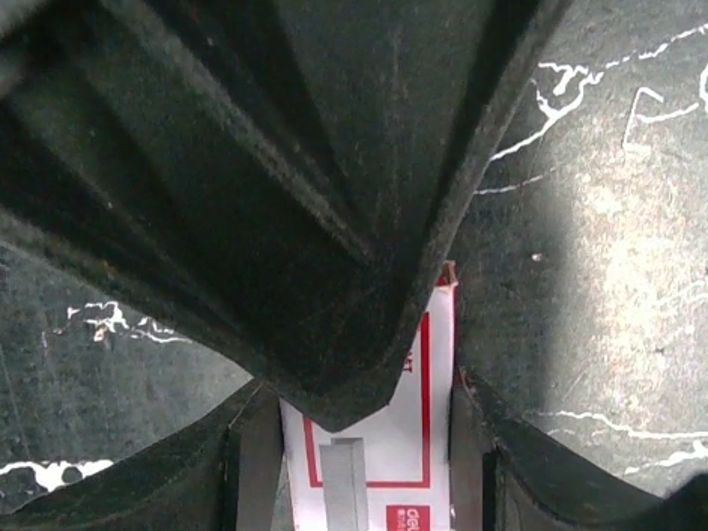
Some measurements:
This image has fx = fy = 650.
camera range gap pixel column 35, row 273 over pixel column 615, row 390: 3.0 cm
pixel column 615, row 390 / pixel column 304, row 521 distance: 7.7 cm
pixel column 304, row 521 z distance from camera: 14.3 cm
depth reading for pixel column 235, row 21: 6.6 cm
camera depth of pixel column 583, row 470: 8.2 cm
pixel column 516, row 473 depth (from camera): 8.1 cm
